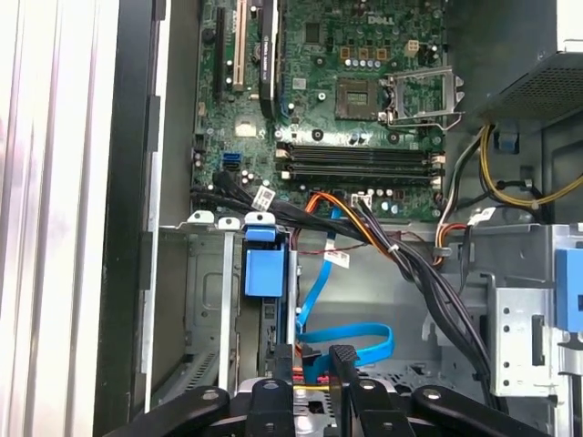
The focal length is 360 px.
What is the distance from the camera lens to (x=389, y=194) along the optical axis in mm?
342

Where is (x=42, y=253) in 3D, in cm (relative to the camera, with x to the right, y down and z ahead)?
(-25.1, 3.1, 36.3)

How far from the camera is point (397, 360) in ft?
1.184

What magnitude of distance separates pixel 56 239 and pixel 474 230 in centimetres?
39.1

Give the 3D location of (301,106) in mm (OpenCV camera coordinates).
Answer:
(13, -115, 357)

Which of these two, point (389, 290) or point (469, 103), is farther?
point (389, 290)

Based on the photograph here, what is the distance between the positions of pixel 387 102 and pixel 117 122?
0.847ft

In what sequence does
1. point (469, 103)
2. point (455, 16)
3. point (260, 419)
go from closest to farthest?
point (260, 419), point (469, 103), point (455, 16)

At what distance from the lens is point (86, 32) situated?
1.244 feet

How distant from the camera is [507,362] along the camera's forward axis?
0.202m

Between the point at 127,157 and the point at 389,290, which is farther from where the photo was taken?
the point at 389,290

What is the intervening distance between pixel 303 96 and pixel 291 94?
1.3 centimetres

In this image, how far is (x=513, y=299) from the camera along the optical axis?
203 millimetres

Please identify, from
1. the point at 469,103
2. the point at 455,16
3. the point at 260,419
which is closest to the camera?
the point at 260,419

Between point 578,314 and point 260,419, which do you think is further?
point 578,314

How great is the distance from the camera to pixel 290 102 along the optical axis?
35.7cm

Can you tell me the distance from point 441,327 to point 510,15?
23.3cm

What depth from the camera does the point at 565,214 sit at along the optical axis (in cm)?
32.7

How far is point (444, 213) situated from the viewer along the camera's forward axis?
34.2cm

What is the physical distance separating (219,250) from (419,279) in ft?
0.619

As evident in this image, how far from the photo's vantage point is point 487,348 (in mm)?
235

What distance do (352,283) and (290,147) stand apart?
149mm

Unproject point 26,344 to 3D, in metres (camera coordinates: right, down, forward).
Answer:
(-0.262, 0.122, 0.357)
